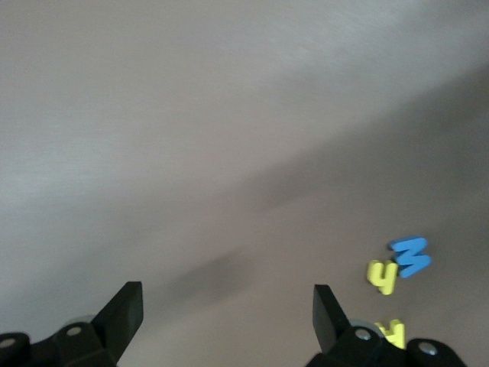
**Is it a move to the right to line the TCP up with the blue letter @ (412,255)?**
yes

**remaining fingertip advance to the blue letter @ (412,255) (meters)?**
0.115

